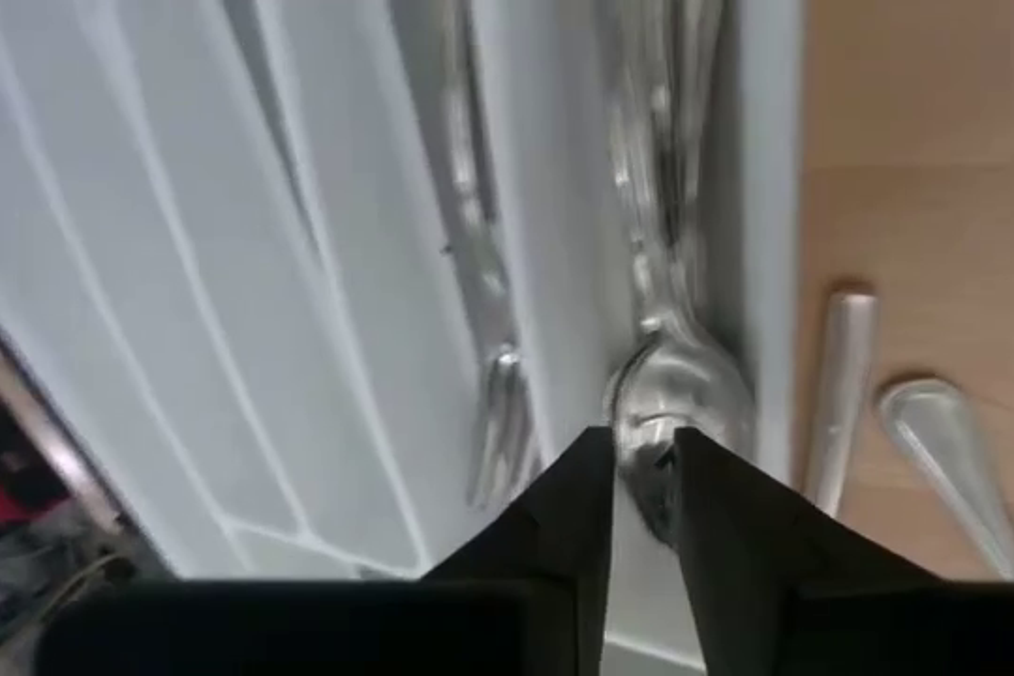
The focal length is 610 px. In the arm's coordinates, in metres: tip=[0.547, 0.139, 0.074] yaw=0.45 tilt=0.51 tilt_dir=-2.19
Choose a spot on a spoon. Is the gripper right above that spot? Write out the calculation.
Spoon: pixel (675, 384)
Where the gripper would land: (747, 289)
Gap right in the picture ~ -0.012 m
Gap up in the picture ~ -0.022 m
Picture right, in the arm's axes = (cos(yaw), sin(yaw)) = (cos(0.45), sin(0.45)) = (0.900, 0.435)
Picture up, in the arm's axes = (-sin(yaw), cos(yaw)) = (-0.435, 0.900)
Move = gap right * picture right + gap up * picture up = -0.012 * (0.900, 0.435) + (-0.022) * (-0.435, 0.900) = (-0.001, -0.025) m
Goal = tip + move = (0.547, 0.139) + (-0.001, -0.025) = (0.546, 0.114) m
Distance to move = sqrt((-0.001)**2 + (-0.025)**2) = 0.025 m
Lined up (within 0.02 m)? 0.025 >= 0.02, so no
